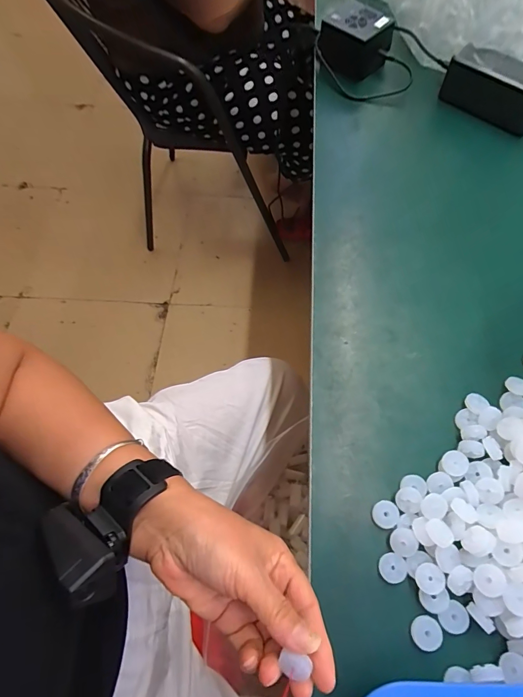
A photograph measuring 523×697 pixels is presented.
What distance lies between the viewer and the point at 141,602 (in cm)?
35.4

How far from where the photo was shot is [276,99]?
38.34 inches

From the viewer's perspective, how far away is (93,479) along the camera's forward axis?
272 mm

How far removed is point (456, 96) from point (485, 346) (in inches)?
15.17

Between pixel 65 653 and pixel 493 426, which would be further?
pixel 493 426

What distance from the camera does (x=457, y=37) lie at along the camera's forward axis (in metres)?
0.534

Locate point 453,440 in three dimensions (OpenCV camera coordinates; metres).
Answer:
(0.171, 0.083, 0.311)

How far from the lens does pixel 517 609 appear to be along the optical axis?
23.1 centimetres

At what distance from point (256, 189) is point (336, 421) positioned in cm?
113.0

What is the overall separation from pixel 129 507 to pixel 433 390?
0.902 feet

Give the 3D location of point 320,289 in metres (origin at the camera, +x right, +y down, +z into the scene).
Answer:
(0.063, -0.061, 0.395)

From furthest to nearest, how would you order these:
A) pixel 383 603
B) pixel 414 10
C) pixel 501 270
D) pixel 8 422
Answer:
1. pixel 414 10
2. pixel 501 270
3. pixel 8 422
4. pixel 383 603

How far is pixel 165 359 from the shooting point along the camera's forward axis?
1271 millimetres

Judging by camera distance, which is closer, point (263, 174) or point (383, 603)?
point (383, 603)

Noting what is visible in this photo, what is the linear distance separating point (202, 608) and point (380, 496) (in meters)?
0.158

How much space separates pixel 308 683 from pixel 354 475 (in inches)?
5.70

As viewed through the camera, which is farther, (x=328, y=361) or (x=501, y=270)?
(x=501, y=270)

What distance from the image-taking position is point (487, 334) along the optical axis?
1.193 feet

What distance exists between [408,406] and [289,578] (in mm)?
181

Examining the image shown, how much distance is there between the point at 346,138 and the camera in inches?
19.79

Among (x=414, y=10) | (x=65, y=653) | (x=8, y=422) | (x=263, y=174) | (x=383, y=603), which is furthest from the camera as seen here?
(x=263, y=174)

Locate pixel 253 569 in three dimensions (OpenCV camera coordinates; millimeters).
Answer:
(-5, 139, 222)

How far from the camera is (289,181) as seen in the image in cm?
119.9
